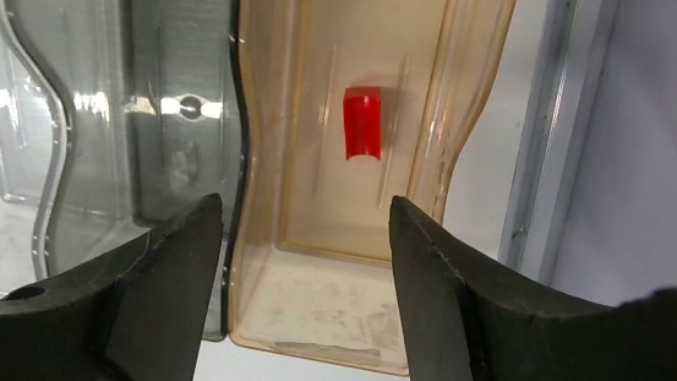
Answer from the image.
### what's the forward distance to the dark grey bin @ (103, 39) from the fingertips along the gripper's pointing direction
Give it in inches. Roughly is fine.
4 inches along the approach axis.

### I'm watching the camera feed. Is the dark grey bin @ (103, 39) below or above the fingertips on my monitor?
The dark grey bin @ (103, 39) appears above the fingertips in the image.

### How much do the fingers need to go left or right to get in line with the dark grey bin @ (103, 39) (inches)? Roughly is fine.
4 inches to the left, more or less.

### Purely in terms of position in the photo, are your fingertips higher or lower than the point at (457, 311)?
The fingertips are higher in the photo.

